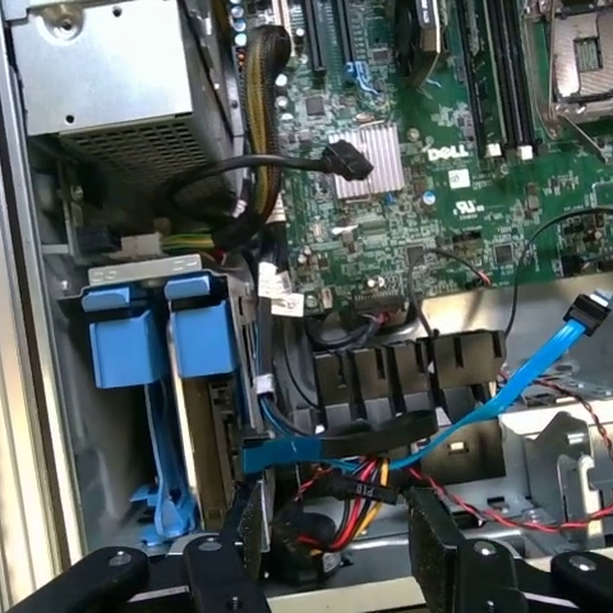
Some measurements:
The distance between the lens and the black plug @ 346,162 is 10.2 inches.
Side to side, the width of the black plug @ 346,162 is about 1.0 inches.
Looking through the camera, the motherboard is about 12.5 inches away.
